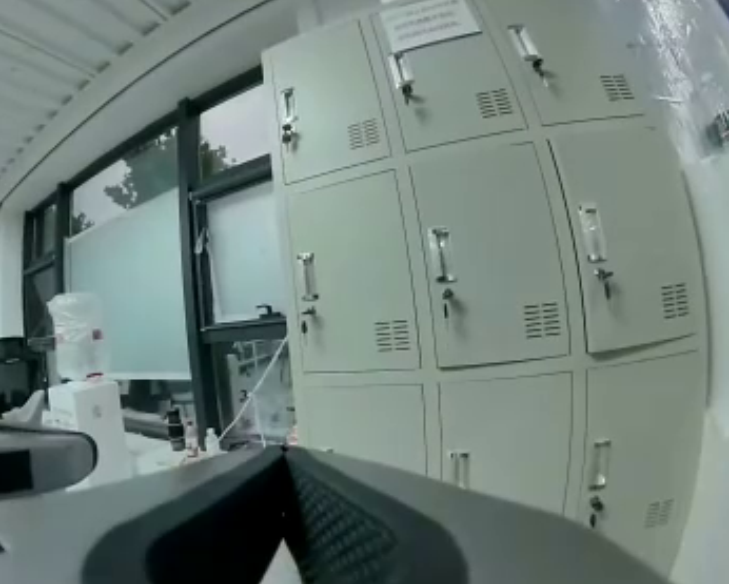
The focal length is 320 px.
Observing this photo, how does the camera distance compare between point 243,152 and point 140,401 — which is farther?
point 140,401

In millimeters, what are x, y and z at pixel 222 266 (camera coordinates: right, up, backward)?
(-790, 145, -1656)

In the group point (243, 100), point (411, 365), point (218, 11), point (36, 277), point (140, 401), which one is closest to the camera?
point (411, 365)

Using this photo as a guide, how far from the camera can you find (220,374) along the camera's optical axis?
1708 millimetres

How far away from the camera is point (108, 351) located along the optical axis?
1.358 m

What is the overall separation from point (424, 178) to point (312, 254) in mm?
292

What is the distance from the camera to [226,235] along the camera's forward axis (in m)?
1.652

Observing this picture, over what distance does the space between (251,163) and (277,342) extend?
0.975 metres

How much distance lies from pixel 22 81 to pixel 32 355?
2.037 meters

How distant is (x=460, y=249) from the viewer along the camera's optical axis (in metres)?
0.640

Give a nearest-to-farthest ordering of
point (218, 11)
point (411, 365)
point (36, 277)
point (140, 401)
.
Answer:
1. point (411, 365)
2. point (218, 11)
3. point (140, 401)
4. point (36, 277)

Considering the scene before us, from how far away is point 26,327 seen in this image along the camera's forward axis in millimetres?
2218

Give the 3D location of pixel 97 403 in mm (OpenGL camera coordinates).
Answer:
(-1309, -584, -1193)

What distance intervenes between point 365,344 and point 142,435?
2.016 meters

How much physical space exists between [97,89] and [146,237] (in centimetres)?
115.8

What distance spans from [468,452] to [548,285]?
0.361 metres

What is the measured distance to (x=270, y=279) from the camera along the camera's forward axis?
5.157ft

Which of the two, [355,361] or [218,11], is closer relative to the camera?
[355,361]

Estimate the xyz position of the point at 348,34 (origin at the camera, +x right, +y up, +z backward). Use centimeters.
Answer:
(-0.9, 66.8, -70.5)

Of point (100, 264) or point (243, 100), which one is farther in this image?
point (100, 264)

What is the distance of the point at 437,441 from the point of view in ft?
2.097

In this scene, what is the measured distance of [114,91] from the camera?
1.449 metres

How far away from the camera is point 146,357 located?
5.901 feet
